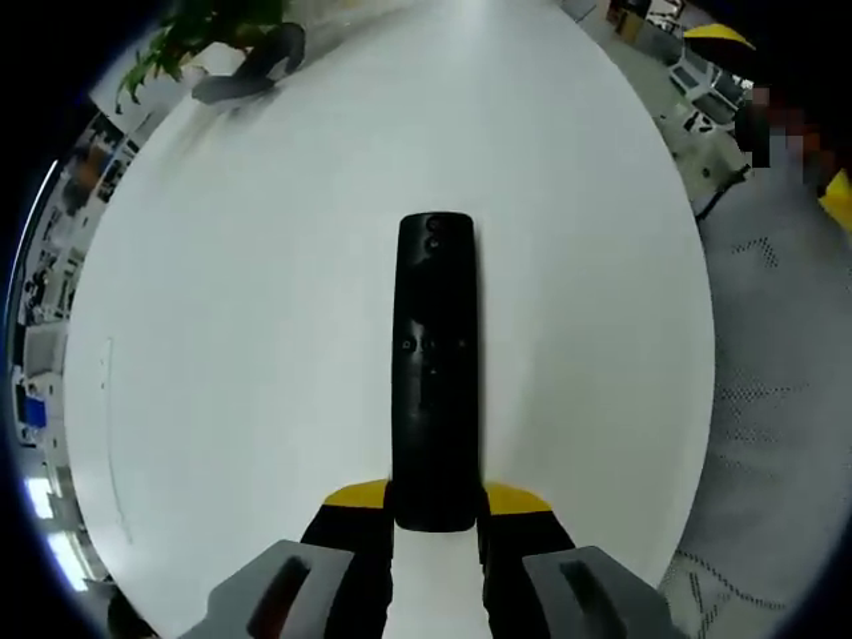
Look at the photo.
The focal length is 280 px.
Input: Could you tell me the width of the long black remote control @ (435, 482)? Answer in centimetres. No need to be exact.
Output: roughly 3 centimetres
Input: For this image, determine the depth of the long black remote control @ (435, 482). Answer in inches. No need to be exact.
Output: 4 inches from the camera.
